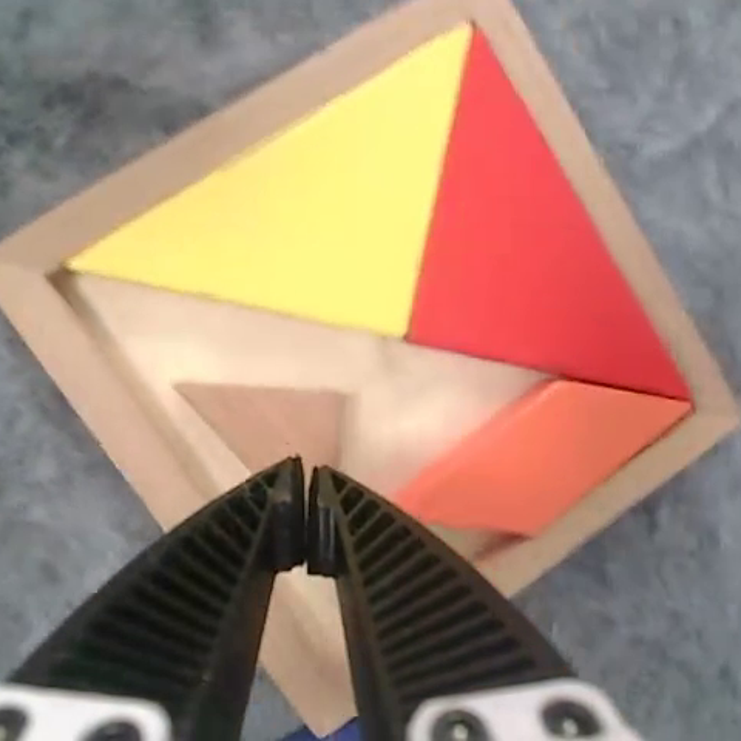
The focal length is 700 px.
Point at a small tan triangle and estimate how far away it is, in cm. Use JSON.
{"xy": [264, 422], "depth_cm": 14.9}
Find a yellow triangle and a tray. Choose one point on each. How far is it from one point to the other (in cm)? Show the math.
Yellow triangle: at (315, 203), depth ~ 14.4 cm
Tray: at (22, 267), depth ~ 13.8 cm
Difference across the image ~ 5.9 cm
Depth difference = 14.4 - 13.8 = 0.6 cm
Distance = sqrt(difference across the image**2 + depth difference**2) = sqrt(5.9**2 + 0.6**2) = 5.9 cm
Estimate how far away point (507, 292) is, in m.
0.151
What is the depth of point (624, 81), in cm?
16.5
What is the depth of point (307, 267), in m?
0.144
